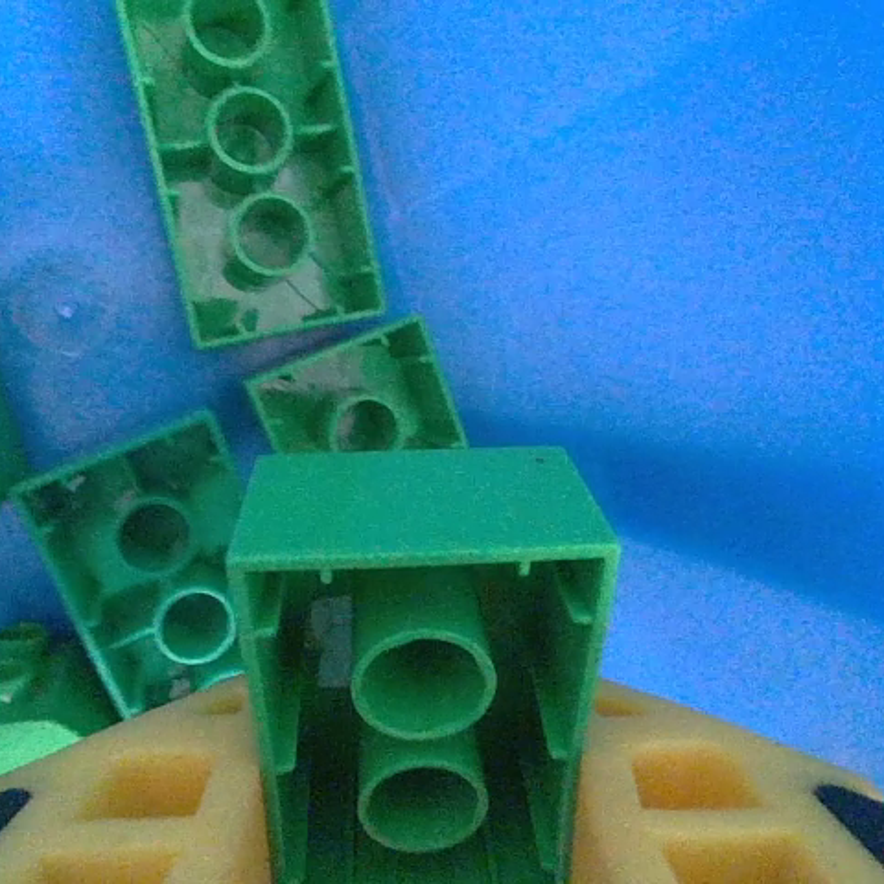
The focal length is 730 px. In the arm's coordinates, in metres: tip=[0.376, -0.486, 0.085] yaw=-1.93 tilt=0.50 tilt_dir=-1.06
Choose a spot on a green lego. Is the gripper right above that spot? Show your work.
Green lego: pixel (424, 627)
Going straight down, the gripper lands at: (415, 714)
Gap right in the image ≈ -0.007 m
Gap up in the image ≈ 0.020 m
Image right, in the arm's axes = (cos(yaw), sin(yaw)) = (cos(-1.93), sin(-1.93)) = (-0.352, -0.936)
Image up, in the arm's axes = (-sin(yaw), cos(yaw)) = (0.936, -0.352)
Move = gap right × image right + gap up × image up = -0.007 × (-0.352, -0.936) + 0.020 × (0.936, -0.352) = (0.021, 0.000) m
Goal = tip + move = (0.376, -0.486) + (0.021, 0.000) = (0.397, -0.486) m
Distance to move = √(0.021² + 0.000²) = 0.021 m
Lined up (within 0.02 m)? 0.021 ≥ 0.02, so no
